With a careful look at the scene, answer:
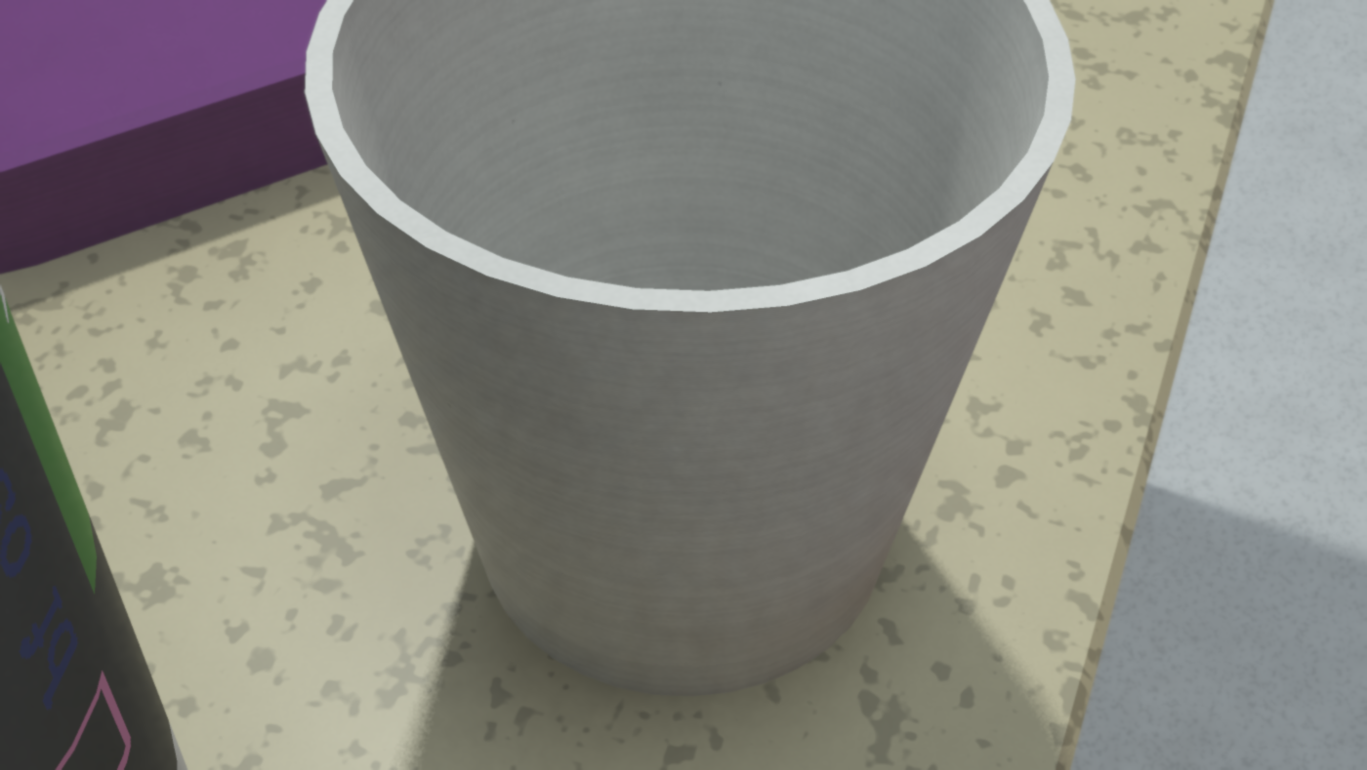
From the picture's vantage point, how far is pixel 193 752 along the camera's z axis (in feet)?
0.776

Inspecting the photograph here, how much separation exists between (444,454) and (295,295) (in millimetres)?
87

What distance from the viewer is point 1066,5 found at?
1.187 ft

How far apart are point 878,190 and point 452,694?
0.094 meters

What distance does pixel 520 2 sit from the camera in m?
0.232

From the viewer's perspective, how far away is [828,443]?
0.639ft

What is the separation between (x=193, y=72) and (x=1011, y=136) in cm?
19.1

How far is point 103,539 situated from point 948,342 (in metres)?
0.140

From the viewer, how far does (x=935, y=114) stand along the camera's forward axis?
0.752ft

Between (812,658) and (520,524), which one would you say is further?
(812,658)

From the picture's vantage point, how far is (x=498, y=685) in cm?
24.4

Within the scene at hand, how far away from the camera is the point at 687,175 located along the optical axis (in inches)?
10.14

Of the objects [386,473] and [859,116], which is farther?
[386,473]

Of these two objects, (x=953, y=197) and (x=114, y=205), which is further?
(x=114, y=205)

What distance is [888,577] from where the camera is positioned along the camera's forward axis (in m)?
0.258

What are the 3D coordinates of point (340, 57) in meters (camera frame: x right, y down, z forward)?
(-0.040, -0.038, 0.201)

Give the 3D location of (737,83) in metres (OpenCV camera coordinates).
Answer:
(0.008, -0.044, 0.247)
